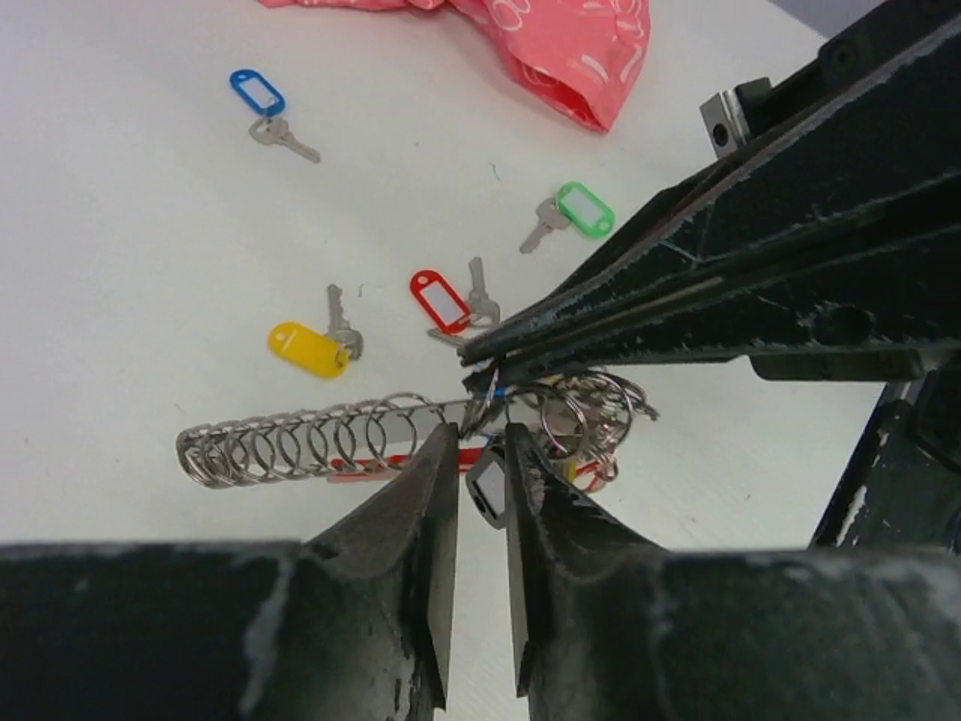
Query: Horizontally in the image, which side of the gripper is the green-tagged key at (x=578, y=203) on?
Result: right
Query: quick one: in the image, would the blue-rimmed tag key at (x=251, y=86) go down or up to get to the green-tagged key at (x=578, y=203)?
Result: down
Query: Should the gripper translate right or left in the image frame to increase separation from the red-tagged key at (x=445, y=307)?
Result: right
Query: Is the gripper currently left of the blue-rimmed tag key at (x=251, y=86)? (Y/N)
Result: N
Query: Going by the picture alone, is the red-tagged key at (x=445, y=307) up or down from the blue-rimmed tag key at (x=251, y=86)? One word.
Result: down
